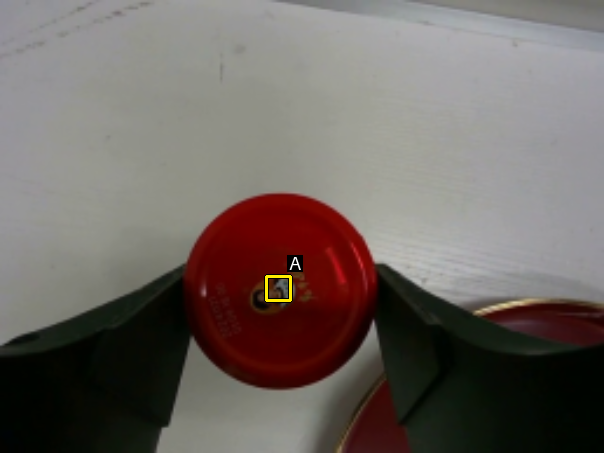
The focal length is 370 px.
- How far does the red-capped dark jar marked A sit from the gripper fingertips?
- 2.7 centimetres
